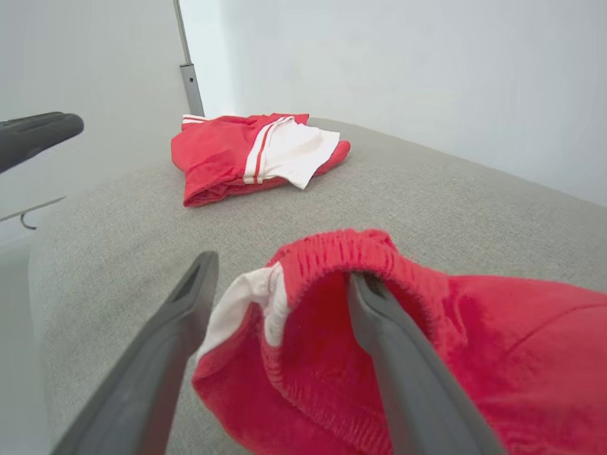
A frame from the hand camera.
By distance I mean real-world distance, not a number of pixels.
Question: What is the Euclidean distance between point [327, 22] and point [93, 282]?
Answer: 67.5 centimetres

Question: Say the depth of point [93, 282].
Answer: 25.6 centimetres

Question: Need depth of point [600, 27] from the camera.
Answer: 36.7 centimetres

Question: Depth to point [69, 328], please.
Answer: 21.9 centimetres

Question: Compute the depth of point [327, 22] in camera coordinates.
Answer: 67.6 centimetres

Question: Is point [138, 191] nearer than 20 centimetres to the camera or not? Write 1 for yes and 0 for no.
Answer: 0

